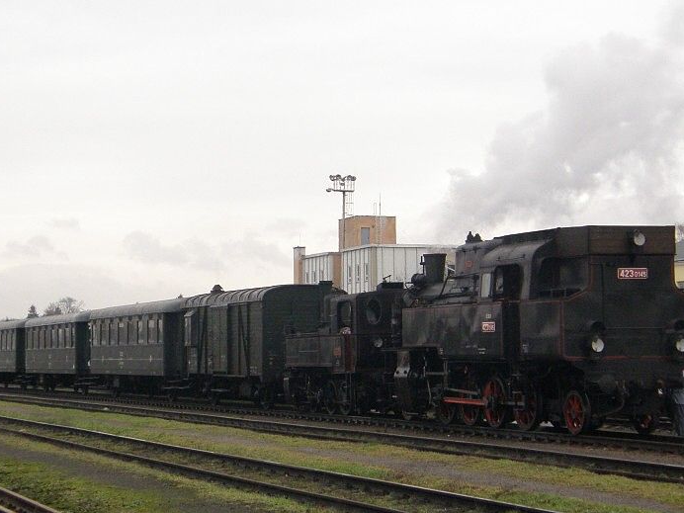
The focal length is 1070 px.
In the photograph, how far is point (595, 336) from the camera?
60.1ft

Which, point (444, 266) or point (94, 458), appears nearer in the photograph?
point (94, 458)

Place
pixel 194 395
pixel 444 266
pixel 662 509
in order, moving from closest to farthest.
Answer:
pixel 662 509
pixel 444 266
pixel 194 395

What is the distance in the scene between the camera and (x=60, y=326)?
4690cm

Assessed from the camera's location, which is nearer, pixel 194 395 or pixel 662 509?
pixel 662 509

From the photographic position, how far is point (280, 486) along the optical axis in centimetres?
1391

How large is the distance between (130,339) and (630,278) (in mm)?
24147

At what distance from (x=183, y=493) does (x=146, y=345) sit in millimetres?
23833

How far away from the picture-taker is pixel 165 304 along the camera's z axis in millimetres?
36698

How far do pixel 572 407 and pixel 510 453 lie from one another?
2.75 metres

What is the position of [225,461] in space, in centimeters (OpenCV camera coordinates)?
(-188, 331, 1734)

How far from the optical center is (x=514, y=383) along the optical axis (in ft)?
67.0

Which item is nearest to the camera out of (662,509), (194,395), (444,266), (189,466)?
(662,509)

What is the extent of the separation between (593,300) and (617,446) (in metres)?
2.46

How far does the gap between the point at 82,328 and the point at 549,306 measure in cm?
3005

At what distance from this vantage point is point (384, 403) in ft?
87.3

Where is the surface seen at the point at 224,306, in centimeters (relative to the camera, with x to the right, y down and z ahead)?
(-358, 154, 3268)

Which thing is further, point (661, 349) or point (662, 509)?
point (661, 349)

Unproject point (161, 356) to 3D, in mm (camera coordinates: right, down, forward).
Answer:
(-6126, 3390, 36303)

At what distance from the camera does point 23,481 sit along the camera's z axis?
16.1m

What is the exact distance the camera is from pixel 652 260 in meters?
19.0

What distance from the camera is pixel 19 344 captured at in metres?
52.8

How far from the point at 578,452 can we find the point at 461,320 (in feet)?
14.5
